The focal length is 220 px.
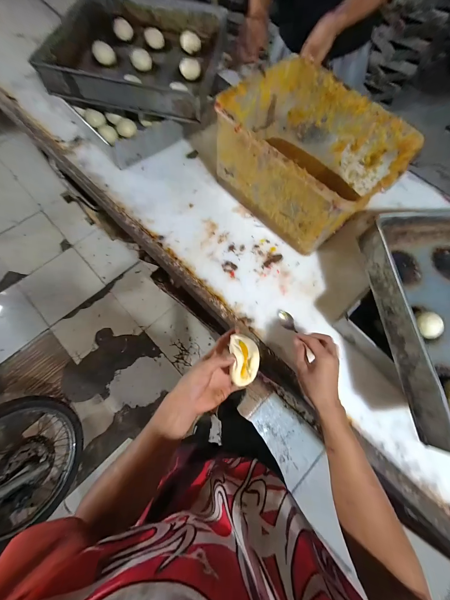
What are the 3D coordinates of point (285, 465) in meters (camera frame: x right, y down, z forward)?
(0.315, 0.864, 1.169)

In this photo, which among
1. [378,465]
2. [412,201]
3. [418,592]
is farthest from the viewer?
[412,201]

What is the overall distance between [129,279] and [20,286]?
2.124 feet

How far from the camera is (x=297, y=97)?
1.899 feet

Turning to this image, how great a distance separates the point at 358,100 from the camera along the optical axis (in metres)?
0.494

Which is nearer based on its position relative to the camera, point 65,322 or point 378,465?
point 378,465

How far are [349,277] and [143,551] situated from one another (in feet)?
1.850

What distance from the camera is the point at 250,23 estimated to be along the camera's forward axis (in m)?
0.667

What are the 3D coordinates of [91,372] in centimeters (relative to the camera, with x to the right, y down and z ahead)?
(-75.5, 41.0, 126.9)

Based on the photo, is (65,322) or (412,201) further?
(65,322)

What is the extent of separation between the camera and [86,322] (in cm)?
131.1

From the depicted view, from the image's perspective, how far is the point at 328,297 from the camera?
21.64 inches

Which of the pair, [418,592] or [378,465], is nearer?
[418,592]

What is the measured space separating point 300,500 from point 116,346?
126.0 cm

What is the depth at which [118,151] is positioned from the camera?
567 mm

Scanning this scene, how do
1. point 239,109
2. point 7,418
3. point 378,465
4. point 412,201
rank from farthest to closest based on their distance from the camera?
point 7,418, point 412,201, point 239,109, point 378,465

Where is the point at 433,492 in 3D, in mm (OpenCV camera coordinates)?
(378, 350, 408)

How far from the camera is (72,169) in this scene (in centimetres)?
61.8

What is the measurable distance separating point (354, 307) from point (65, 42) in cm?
95.8

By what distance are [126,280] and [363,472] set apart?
53.45 inches

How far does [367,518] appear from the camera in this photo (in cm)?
30.4

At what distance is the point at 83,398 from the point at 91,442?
221mm

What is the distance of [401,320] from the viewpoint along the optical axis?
0.392 m
